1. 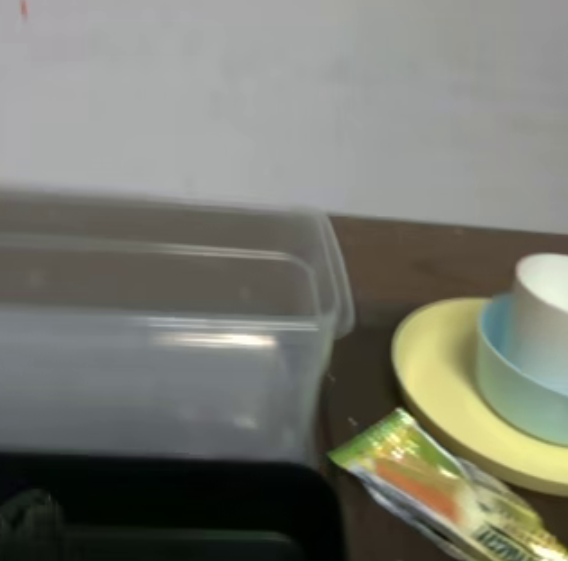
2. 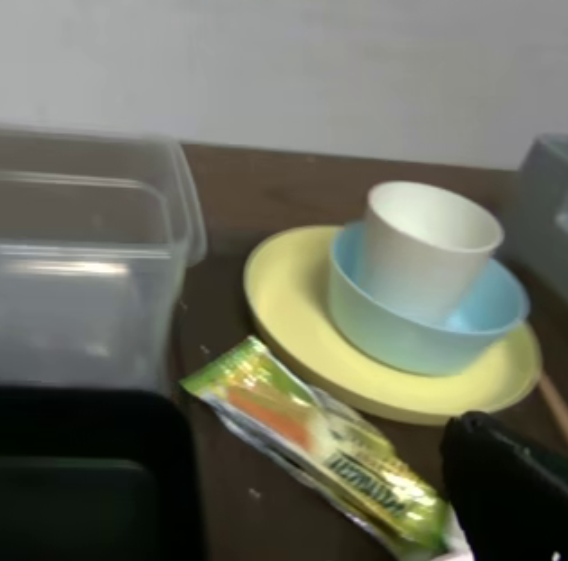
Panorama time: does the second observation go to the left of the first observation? no
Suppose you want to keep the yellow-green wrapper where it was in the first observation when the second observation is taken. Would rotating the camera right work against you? yes
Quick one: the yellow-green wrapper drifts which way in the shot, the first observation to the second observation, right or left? left
